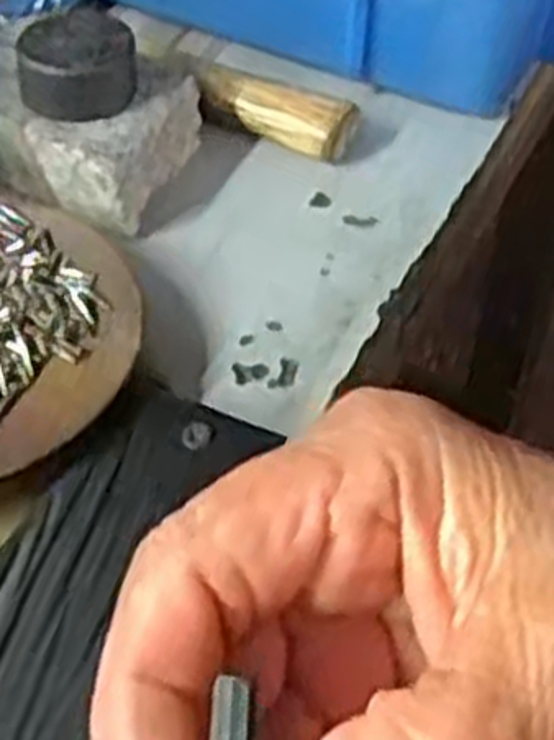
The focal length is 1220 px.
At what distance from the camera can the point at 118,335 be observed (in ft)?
1.100

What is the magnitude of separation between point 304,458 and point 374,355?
6.48 inches

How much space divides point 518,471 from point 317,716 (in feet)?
0.169

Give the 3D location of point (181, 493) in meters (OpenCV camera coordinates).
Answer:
(-0.024, 0.029, 0.306)

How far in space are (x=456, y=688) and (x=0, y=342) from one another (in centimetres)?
18.8

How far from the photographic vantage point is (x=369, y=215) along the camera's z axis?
401mm

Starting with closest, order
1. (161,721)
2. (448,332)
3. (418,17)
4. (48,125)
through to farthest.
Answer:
1. (161,721)
2. (48,125)
3. (418,17)
4. (448,332)

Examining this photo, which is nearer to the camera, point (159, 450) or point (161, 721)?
point (161, 721)

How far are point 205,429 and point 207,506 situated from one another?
0.123 meters

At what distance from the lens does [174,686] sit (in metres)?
0.183

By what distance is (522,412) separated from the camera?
1.215m

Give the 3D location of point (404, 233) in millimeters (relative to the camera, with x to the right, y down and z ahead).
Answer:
(41, -44, 396)

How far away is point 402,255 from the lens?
0.390 m

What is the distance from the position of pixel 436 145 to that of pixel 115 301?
14.8 cm

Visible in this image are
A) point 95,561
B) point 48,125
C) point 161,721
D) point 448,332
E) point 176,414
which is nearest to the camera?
point 161,721

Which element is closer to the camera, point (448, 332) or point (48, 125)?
point (48, 125)

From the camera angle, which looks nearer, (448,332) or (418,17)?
(418,17)

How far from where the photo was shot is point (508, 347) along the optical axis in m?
1.233

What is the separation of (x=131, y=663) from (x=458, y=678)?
1.81 inches

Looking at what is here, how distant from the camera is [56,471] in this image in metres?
0.308

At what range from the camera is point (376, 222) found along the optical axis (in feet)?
1.310

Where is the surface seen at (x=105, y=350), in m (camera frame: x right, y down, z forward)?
(-0.046, -0.005, 0.332)

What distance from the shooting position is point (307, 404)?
0.346 metres
